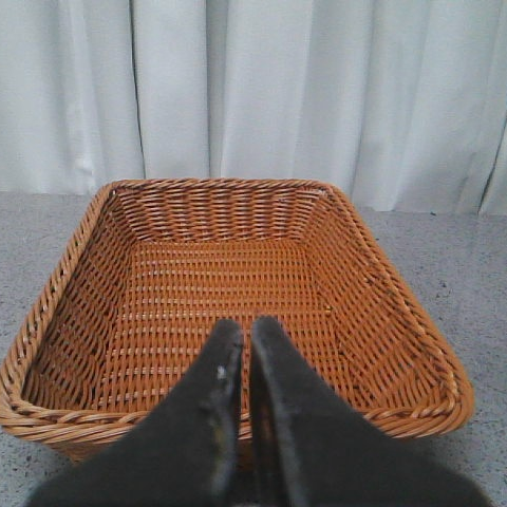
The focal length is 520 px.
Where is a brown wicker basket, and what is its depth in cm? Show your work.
Pixel: (63, 307)
Endpoints: (22, 325), (414, 299)
Apparent size = √((414 − 22)² + (325 − 299)²) = 393 px
Actual size ≈ 24.2 cm
Depth = focal length × actual size / apparent size = 520 × 24.2 / 393 = 32.0 cm
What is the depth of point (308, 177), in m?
0.660
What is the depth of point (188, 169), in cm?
64.9
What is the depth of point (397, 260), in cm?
54.2
